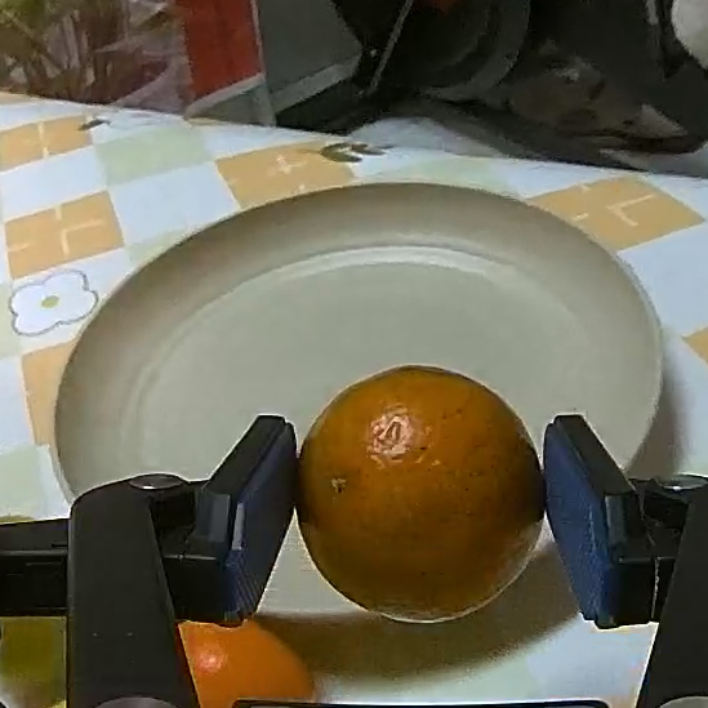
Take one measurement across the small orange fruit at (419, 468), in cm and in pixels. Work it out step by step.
Actual span ≈ 3.7 cm
Edges: (419, 366), (419, 620)
Apparent span = 620 - 366 = 254 px
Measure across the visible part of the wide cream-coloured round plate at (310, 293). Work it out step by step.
Actual span ≈ 19.7 cm
Edges: (76, 346), (654, 315)
Apparent span = √((654 - 76)² + (346 - 315)²) = 579 px
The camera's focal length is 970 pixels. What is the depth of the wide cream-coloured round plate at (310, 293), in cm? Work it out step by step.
Distance from the camera = focal length · actual span / apparent span = 970 · 19.7 / 579 = 33.0 cm
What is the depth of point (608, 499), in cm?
10.4
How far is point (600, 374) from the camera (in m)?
0.301
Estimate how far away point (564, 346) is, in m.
0.319
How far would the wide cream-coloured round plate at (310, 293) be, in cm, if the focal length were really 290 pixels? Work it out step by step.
Distance from the camera = focal length · actual span / apparent span = 290 · 19.7 / 579 = 9.9 cm
